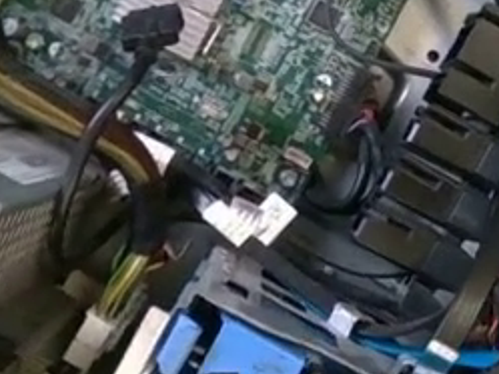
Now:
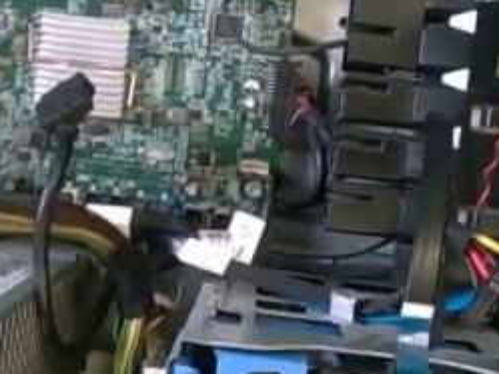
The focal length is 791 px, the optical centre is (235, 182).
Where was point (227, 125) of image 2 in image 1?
[287, 107]
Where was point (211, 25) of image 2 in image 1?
[309, 8]
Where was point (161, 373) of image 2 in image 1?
[165, 316]
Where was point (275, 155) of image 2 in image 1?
[320, 153]
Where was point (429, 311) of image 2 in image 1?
[452, 355]
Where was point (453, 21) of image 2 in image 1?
out of view
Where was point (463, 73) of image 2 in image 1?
out of view
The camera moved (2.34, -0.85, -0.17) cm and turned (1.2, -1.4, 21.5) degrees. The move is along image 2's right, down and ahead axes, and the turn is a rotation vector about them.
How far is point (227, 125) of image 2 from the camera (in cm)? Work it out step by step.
Same point in image 1: (287, 107)
Lens distortion: small
Corrected for the turn = (287, 107) rotated by (-1.2, 1.4, -21.5) degrees = (278, 106)
Disparity in x = 278 - 227 = 51 px
Pixels from centre = 278 - 235 = 43 px
Depth = (focal length · move right - pixels from centre · move ahead) / disparity = (791 · 2.34 - 43 · (-0.17)) / 51 = (1850.94 - (-7.31)) / 51 = 1858.25 / 51 = 36.4 cm
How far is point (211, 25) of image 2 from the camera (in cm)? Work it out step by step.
Same point in image 1: (309, 8)
Lens distortion: small
Corrected for the turn = (309, 8) rotated by (-1.2, 1.4, -21.5) degrees = (262, 6)
Disparity in x = 262 - 211 = 51 px
Pixels from centre = 262 - 235 = 27 px
Depth = (focal length · move right - pixels from centre · move ahead) / disparity = (791 · 2.34 - 27 · (-0.17)) / 51 = (1850.94 - (-4.59)) / 51 = 1855.53 / 51 = 36.4 cm
